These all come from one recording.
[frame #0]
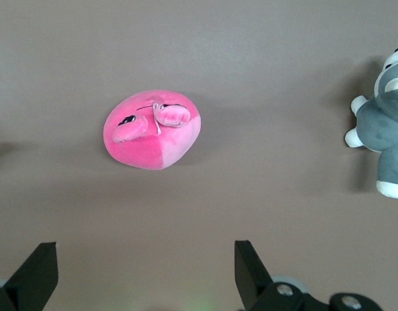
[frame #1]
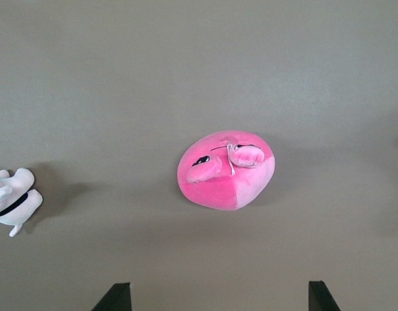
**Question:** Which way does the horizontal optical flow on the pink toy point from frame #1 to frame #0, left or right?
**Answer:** left

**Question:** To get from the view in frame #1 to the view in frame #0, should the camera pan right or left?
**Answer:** right

